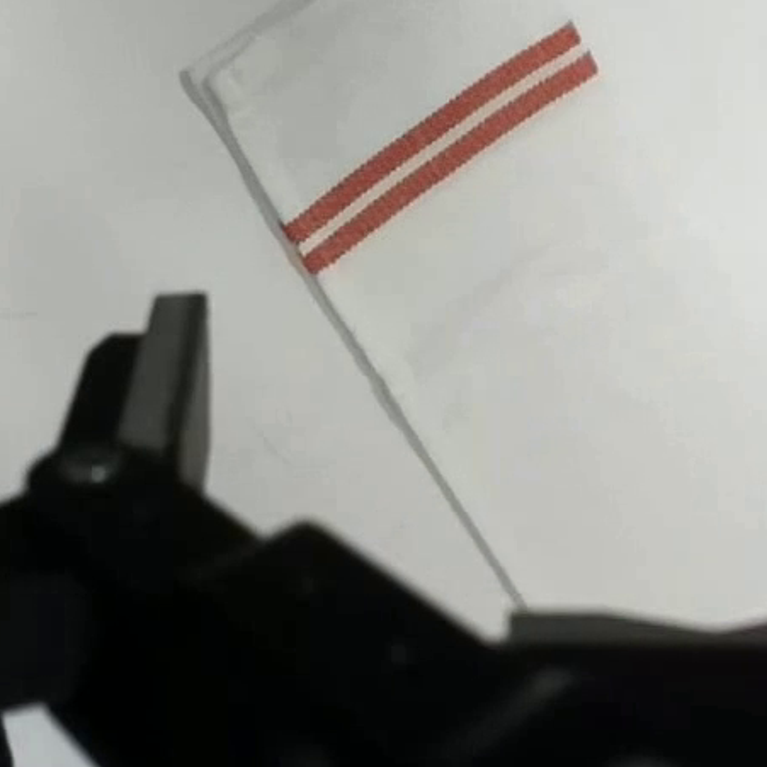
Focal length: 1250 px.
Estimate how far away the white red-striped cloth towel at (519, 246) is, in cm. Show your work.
True size ≈ 13.7 cm
Endpoints: (354, 350), (628, 179)
Apparent size = √((628 − 354)² + (350 − 179)²) = 323 px
Depth = focal length × true size / apparent size = 1250 × 13.7 / 323 = 53.0 cm
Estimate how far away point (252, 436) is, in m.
0.518
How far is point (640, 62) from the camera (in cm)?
53.8
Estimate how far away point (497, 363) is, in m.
0.519
